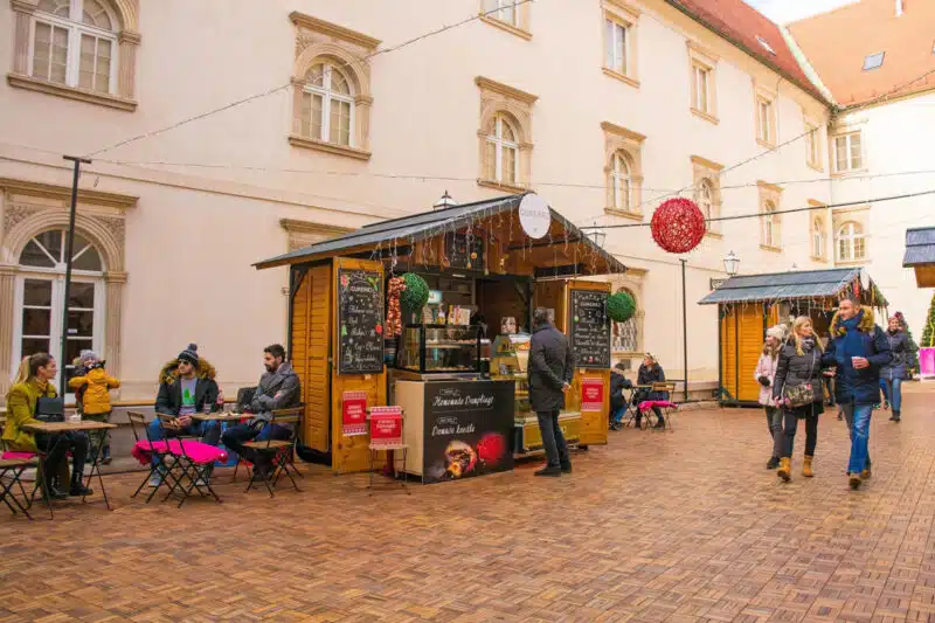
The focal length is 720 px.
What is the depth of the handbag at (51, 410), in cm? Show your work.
Endpoints: (35, 410), (64, 410)
Real size ≈ 26.5 cm
Apparent size = 64 − 35 = 29 px
Depth = focal length × real size / apparent size = 720 × 26.5 / 29 = 657.9 cm
